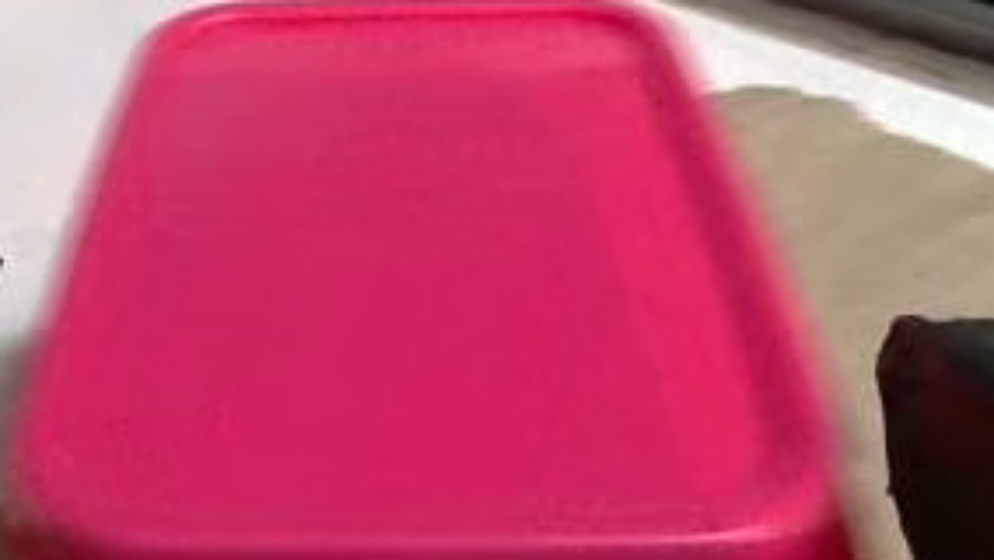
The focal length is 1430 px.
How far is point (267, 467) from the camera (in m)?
0.109
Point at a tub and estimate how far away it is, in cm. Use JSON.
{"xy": [432, 537], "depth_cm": 10.1}
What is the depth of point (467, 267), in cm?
12.9
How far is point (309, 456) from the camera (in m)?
0.109
